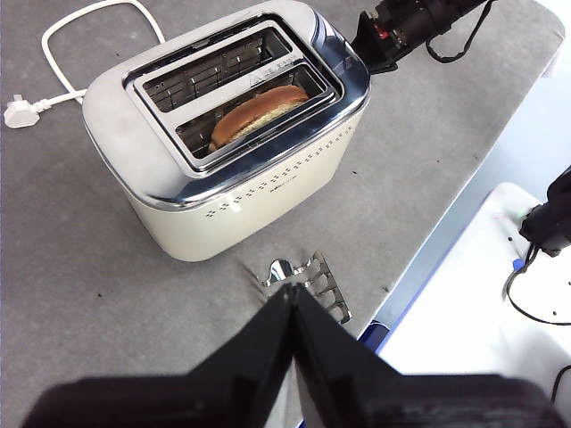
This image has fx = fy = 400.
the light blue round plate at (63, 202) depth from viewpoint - light blue round plate not visible
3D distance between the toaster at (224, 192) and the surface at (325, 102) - 12.6cm
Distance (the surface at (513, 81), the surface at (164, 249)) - 59.5cm
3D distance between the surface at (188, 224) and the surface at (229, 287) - 14.6cm
